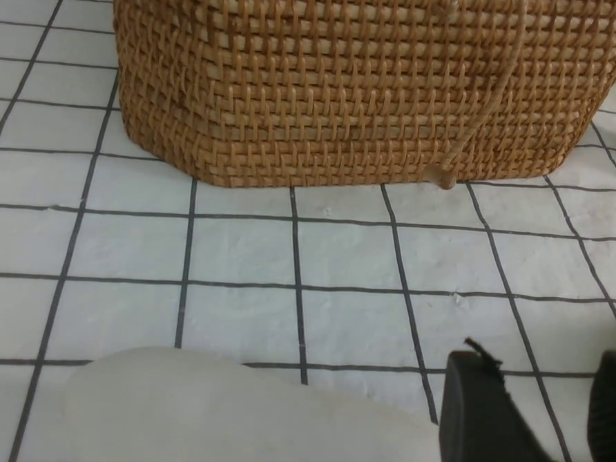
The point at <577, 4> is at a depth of 26.7 centimetres.
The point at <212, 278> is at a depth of 25.9 centimetres.
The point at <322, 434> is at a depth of 21.7 centimetres.
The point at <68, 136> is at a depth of 31.0 centimetres.
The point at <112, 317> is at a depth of 23.9 centimetres.
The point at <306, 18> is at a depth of 24.4 centimetres.
